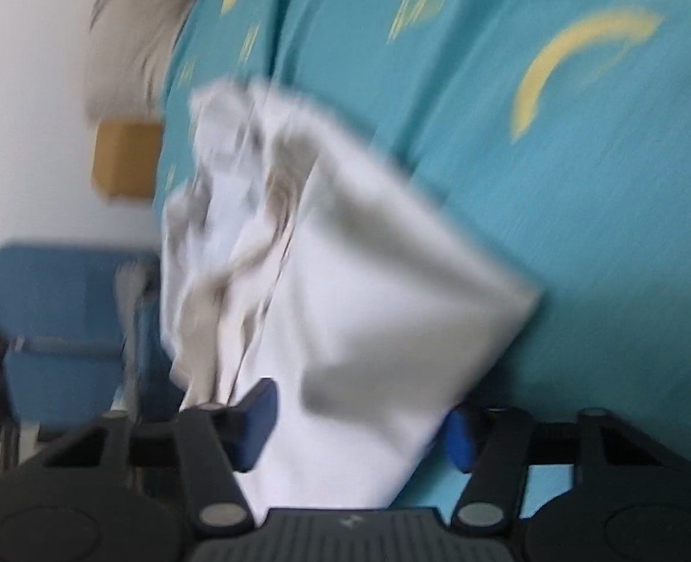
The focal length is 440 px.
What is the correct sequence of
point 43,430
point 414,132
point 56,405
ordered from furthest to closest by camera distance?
point 56,405 → point 43,430 → point 414,132

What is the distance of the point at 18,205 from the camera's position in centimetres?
106.4

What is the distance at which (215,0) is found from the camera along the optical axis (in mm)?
645

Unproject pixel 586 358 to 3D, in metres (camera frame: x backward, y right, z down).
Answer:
(-0.112, 0.069, 0.022)

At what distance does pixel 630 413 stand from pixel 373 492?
8.9 centimetres

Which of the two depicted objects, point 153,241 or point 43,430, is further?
point 153,241

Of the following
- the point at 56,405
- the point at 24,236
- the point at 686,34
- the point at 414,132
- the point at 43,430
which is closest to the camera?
the point at 686,34

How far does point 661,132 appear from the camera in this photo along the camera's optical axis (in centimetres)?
9.3

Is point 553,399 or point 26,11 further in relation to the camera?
point 26,11

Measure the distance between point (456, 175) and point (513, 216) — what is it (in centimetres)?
3.0

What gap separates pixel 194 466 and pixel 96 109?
3.711 ft

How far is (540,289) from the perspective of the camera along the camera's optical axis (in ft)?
0.413

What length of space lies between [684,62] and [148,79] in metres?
1.008

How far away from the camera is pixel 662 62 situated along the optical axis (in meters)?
0.090

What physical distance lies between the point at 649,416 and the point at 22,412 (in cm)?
187.8

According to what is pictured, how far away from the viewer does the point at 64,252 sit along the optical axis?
3.927 ft

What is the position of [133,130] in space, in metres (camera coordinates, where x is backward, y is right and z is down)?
(-0.982, -0.536, -0.379)

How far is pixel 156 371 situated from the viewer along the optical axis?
1066mm

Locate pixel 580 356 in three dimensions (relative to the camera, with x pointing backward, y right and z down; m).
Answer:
(-0.114, 0.068, 0.022)

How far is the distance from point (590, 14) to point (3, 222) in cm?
150.0

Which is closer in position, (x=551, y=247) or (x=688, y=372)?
(x=688, y=372)

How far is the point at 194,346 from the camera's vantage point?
1.051 feet

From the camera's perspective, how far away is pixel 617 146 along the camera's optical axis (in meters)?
0.104
